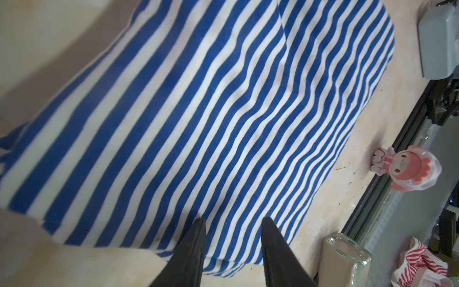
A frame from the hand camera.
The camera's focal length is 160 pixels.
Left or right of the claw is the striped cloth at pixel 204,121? Left
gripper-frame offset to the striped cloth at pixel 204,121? Left by 15 mm; up by 56 mm; forward by 23 mm
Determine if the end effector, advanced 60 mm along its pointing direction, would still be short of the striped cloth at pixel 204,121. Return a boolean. False
